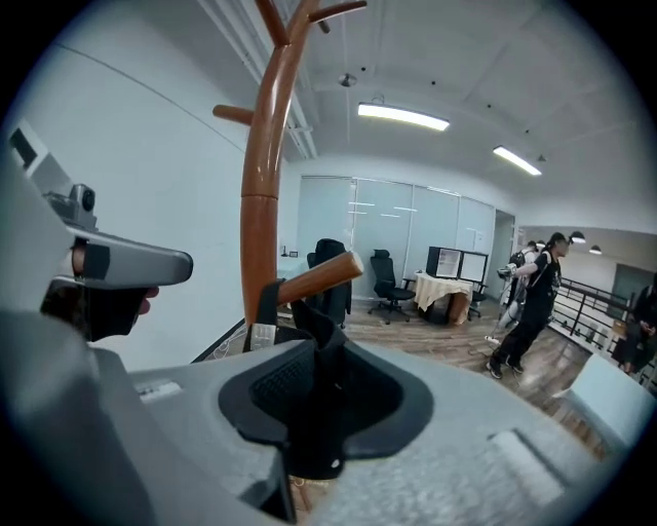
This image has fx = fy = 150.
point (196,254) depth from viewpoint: 41.4 in
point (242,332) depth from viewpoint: 64.6 in
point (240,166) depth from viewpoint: 54.5 in
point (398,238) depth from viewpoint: 104.9 in
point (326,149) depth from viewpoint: 97.2 in
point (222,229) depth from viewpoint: 51.9 in
